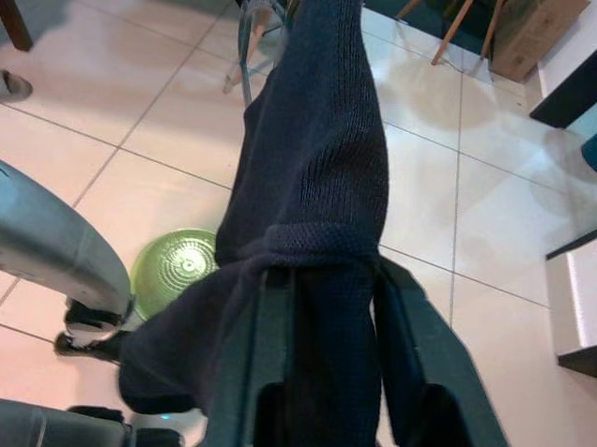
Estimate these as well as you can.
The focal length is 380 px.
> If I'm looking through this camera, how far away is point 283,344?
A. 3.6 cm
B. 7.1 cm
B.
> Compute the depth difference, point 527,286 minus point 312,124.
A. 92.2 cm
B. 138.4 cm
A.
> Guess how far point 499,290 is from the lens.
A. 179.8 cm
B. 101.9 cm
B.
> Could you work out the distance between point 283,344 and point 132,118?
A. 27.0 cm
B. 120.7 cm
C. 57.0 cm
B.
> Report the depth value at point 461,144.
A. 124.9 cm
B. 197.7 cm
A.
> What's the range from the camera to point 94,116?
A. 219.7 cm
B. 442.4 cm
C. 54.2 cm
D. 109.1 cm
D.
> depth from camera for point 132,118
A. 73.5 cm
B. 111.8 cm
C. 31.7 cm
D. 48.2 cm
B.
